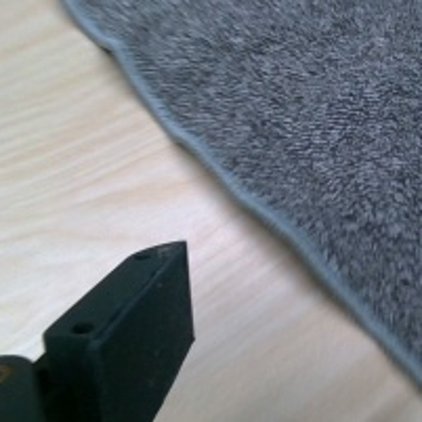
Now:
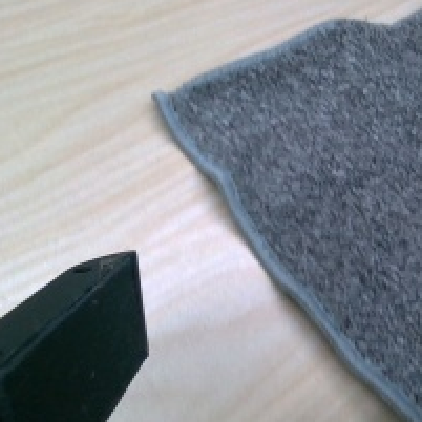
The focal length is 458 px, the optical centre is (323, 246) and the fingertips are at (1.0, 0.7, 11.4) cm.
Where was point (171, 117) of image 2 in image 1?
out of view
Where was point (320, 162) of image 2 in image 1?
[217, 30]
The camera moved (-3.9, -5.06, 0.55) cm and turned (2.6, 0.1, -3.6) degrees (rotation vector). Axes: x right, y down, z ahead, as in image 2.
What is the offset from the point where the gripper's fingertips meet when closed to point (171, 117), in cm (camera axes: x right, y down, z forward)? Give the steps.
In image 1: out of view, so can't triangulate
Estimated depth: about 20.0 cm
Right of the camera = (x - centre x) * depth / focal length = (171 - 323) * 20.0 / 458 = -6.6 cm
Down from the camera = (y - centre y) * depth / focal length = (117 - 246) * 20.0 / 458 = -5.6 cm
From the fingertips = (right, down, depth) - fingertips = (-6.6, -5.6, 20.0) - (1.0, 0.7, 11.4) = (-7.6, -6.3, 8.6) cm
Between the fingers? no
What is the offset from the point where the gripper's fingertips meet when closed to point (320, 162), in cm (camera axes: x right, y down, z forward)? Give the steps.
In image 1: (217, 30)
Lens distortion: small
With the camera's turn undone = (217, 30) rotated by (-2.6, -0.1, 3.6) degrees = (231, 49)
Shift in y = 49 - 162 = -113 px
Pixels from centre = 49 - 246 = -197 px
Depth = (focal length * move down - pixels from centre * move ahead) / shift = (458 * (-5.06) - (-197) * 0.55) / (-113) = (-2317.48 - (-108.35)) / (-113) = -2209.13 / (-113) = 19.5 cm
Right of the camera = (x - centre x) * depth / focal length = (320 - 323) * 19.5 / 458 = -0.1 cm
Down from the camera = (y - centre y) * depth / focal length = (162 - 246) * 19.5 / 458 = -3.6 cm
From the fingertips = (right, down, depth) - fingertips = (-0.1, -3.6, 19.5) - (1.0, 0.7, 11.4) = (-1.1, -4.3, 8.1) cm
Between the fingers? no
